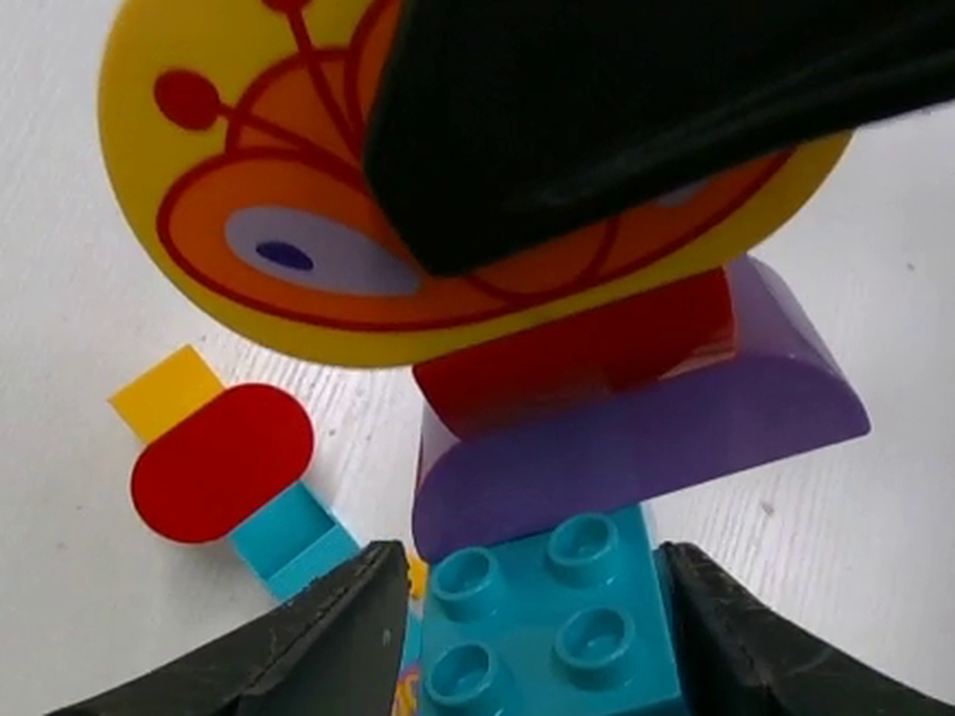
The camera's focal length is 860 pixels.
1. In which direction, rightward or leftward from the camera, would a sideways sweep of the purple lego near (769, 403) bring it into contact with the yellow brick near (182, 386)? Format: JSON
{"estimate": "leftward"}
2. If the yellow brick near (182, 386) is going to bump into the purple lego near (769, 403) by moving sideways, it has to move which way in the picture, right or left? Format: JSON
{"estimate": "right"}
